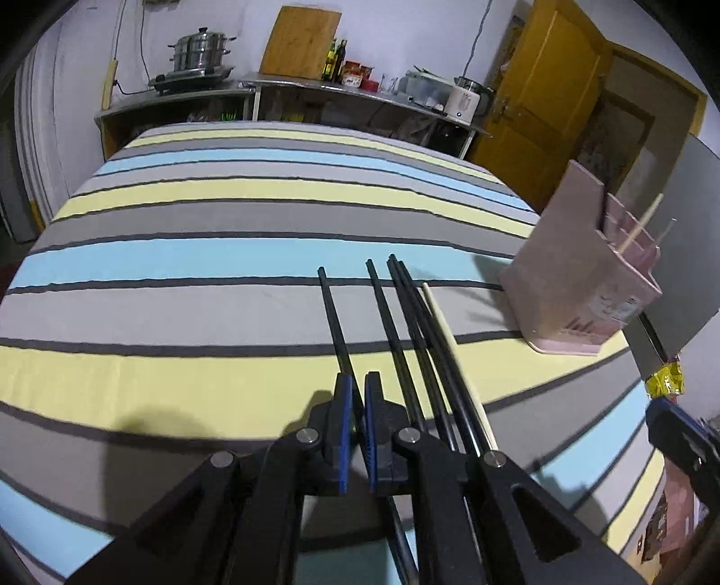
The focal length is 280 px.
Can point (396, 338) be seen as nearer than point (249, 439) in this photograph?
No

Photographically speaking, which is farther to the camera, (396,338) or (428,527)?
(396,338)

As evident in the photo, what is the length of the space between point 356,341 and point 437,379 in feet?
0.18

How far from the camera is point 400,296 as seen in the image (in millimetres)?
190

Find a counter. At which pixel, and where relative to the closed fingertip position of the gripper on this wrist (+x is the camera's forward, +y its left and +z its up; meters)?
(315, 86), offset (0.663, 0.151, 0.875)

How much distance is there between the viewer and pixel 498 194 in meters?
0.43

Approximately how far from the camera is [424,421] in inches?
5.32

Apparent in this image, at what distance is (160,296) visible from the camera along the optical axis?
14.2 centimetres

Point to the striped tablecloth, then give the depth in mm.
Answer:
[180,270], 159 mm

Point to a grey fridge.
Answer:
(684, 270)

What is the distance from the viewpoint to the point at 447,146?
1.31 metres

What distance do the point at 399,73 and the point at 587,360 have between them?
1.57 m

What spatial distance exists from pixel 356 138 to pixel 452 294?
0.36m

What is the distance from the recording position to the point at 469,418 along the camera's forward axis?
0.461 feet

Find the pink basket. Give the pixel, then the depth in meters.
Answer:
(585, 293), 0.147 meters

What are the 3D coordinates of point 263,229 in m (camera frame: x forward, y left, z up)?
(0.203, 0.072, 0.062)

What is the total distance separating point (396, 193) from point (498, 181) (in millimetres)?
372

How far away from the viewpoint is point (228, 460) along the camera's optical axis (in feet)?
0.20

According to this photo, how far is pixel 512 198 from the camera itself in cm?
44.9

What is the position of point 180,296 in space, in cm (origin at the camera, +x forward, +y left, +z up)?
(14.7, 10.8, 0.7)

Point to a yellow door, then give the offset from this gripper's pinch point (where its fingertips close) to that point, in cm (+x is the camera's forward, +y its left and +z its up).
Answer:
[540,113], offset (87.5, -104.9, 113.9)

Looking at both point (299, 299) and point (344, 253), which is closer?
point (299, 299)
